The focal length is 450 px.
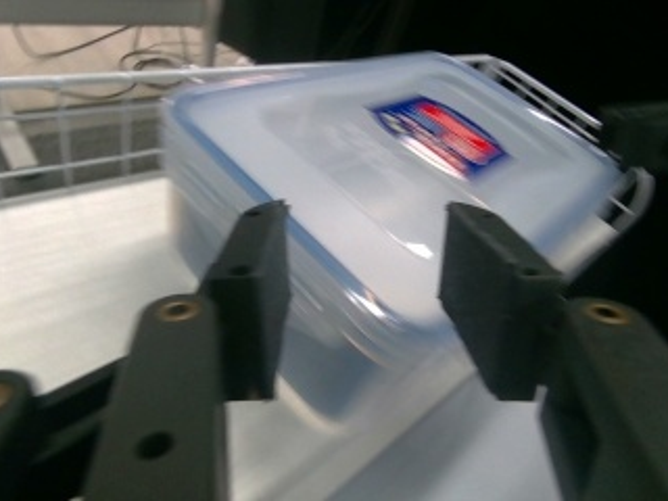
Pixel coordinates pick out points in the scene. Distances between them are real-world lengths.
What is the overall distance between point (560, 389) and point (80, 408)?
0.253 ft

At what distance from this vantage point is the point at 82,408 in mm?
70

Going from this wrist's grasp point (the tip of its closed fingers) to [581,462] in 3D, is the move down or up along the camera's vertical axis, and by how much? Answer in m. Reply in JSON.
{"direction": "down", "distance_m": 0.025}

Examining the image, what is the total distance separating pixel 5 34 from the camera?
171.5cm

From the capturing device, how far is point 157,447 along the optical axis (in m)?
0.053

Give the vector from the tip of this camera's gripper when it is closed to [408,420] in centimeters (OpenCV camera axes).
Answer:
(5.2, 13.7, 26.8)

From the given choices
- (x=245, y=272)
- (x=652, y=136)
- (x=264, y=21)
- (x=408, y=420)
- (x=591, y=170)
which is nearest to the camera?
(x=245, y=272)

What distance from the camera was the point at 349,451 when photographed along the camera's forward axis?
34.7cm

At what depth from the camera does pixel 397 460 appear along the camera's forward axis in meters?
0.371

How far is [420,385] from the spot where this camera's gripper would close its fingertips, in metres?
0.326

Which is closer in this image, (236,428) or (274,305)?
(274,305)

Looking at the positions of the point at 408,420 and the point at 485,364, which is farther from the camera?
the point at 408,420

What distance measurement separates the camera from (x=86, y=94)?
1634 mm

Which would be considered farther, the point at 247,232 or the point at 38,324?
the point at 38,324

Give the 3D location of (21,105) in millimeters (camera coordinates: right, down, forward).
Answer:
(-1041, -485, 1493)

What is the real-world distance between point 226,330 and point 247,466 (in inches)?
10.75

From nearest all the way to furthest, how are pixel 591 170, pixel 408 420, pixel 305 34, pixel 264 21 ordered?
1. pixel 591 170
2. pixel 408 420
3. pixel 305 34
4. pixel 264 21

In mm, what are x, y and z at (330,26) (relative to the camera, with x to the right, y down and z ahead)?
(-12, -858, 1717)

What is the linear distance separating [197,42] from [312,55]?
0.641 meters

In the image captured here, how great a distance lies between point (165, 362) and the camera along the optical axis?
0.064 meters

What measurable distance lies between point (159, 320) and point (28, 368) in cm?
32.2

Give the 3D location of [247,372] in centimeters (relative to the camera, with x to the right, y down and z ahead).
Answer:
(-1.7, 2.3, 8.6)

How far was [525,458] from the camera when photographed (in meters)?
0.410

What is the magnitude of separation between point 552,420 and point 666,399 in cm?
2.3

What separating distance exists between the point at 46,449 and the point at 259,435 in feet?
0.962

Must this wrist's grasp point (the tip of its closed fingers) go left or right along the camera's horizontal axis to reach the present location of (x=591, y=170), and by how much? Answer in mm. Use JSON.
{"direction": "right", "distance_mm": 130}

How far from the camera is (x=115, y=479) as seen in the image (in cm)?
4.7
